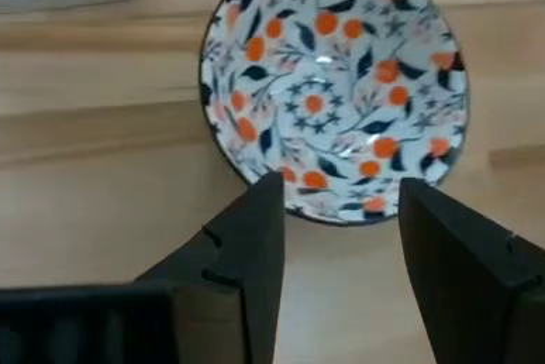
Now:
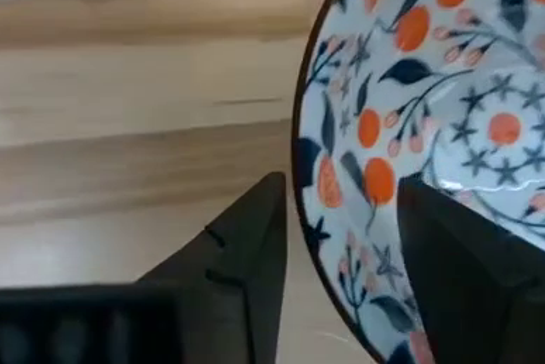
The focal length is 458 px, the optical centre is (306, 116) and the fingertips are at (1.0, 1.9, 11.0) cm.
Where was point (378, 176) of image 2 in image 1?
[246, 127]
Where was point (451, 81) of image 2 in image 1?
[281, 79]
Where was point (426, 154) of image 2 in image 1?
[272, 119]
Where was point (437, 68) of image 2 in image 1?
[271, 71]
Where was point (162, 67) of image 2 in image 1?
[127, 67]
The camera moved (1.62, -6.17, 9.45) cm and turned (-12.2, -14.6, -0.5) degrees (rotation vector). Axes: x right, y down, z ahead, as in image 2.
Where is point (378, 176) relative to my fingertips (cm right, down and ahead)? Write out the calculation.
In image 1: (246, 127)
Lens distortion: small
With the camera's turn undone = (246, 127) rotated by (12.2, 14.6, 0.5) degrees = (364, 28)
Disparity in y = 28 − 176 = -148 px
Pixels from centre = 28 − 116 = -88 px
Depth = (focal length × move down − pixels from centre × move ahead) ÷ disparity = (458 × (-6.17) − (-88) × 9.45) ÷ (-148) = (-2825.86 − (-831.6)) ÷ (-148) = -1994.26 ÷ (-148) = 13.5 cm
Right of the camera = (x − centre x) × depth ÷ focal length = (378 − 306) × 13.5 ÷ 458 = 2.1 cm
Down from the camera = (y − centre y) × depth ÷ focal length = (176 − 116) × 13.5 ÷ 458 = 1.8 cm
Offset = (right, down, depth) − fingertips = (2.1, 1.8, 13.5) − (1.0, 1.9, 11.0) = (1.1, -0.1, 2.5) cm
Is that point where the fingertips would close? no
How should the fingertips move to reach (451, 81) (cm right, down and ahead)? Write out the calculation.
In image 1: (281, 79)
Lens distortion: small
With the camera's turn undone = (281, 79) rotated by (12.2, 14.6, 0.5) degrees = (402, -24)
Disparity in y = -24 − 81 = -105 px
Pixels from centre = -24 − 116 = -140 px
Depth = (focal length × move down − pixels from centre × move ahead) ÷ disparity = (458 × (-6.17) − (-140) × 9.45) ÷ (-105) = (-2825.86 − (-1323)) ÷ (-105) = -1502.86 ÷ (-105) = 14.3 cm
Right of the camera = (x − centre x) × depth ÷ focal length = (451 − 306) × 14.3 ÷ 458 = 4.5 cm
Down from the camera = (y − centre y) × depth ÷ focal length = (81 − 116) × 14.3 ÷ 458 = -1.1 cm
Offset = (right, down, depth) − fingertips = (4.5, -1.1, 14.3) − (1.0, 1.9, 11.0) = (3.5, -3.0, 3.3) cm
Is that point where the fingertips would close? no
